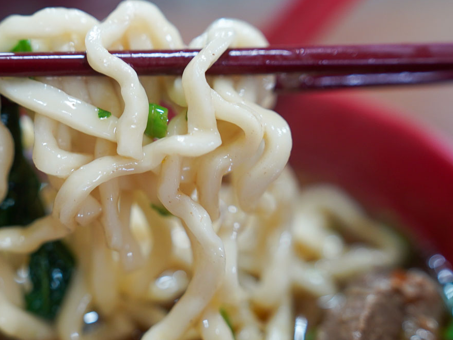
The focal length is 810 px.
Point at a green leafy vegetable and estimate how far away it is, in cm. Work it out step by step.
Location: (25, 214)
Opposite edges: (3, 103), (54, 315)
Size in pixels = sqrt((54 - 3)**2 + (315 - 103)**2) = 218 px
Physical size ~ 5.3 cm
Depth = focal length * physical size / size in pixels = 810 * 5.3 / 218 = 19.7 cm
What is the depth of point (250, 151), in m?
0.17
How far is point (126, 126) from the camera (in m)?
0.17
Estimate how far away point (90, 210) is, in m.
0.18
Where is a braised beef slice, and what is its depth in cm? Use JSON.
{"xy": [380, 325], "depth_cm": 20.0}
